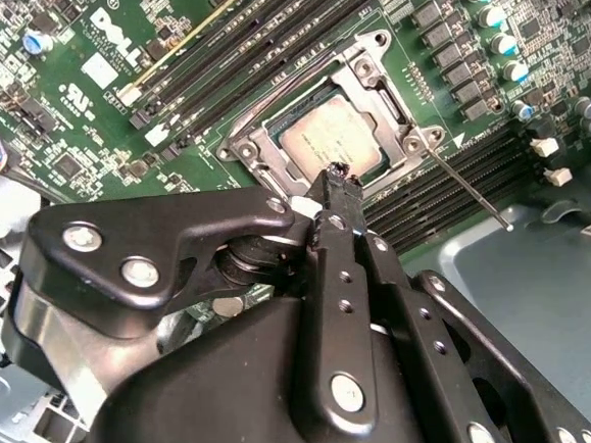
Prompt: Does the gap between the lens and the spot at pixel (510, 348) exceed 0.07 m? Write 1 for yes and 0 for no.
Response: 1

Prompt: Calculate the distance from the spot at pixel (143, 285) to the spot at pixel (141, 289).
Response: 0.001 m

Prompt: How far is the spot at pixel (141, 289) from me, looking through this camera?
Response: 0.068 m

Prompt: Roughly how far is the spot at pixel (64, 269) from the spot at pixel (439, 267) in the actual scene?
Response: 0.204 m

